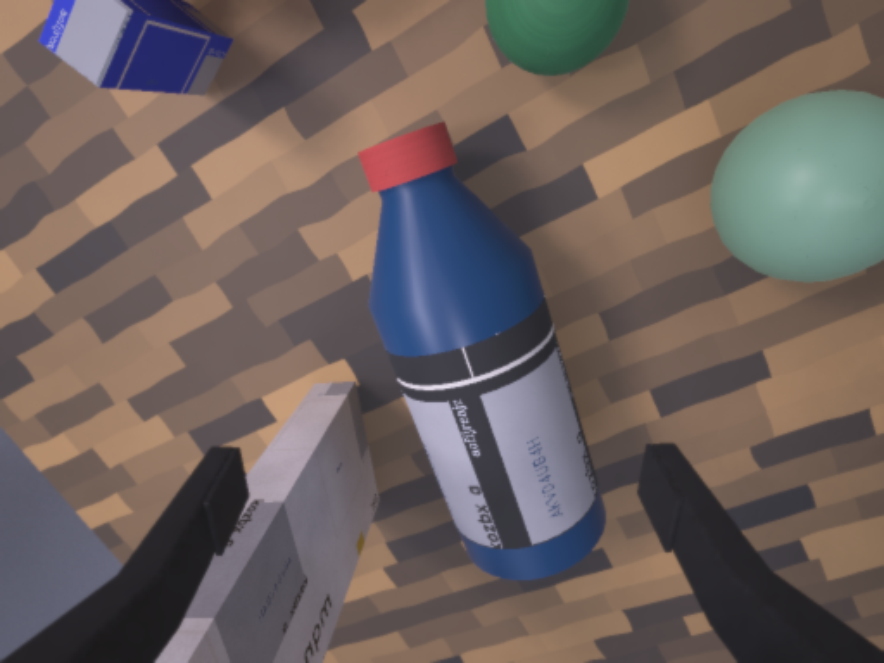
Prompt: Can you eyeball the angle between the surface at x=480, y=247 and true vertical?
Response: 41°

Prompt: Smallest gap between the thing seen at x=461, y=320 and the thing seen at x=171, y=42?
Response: 6.5 cm

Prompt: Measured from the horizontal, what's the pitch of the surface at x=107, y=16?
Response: 0°

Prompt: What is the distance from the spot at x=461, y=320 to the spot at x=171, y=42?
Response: 12.5 cm

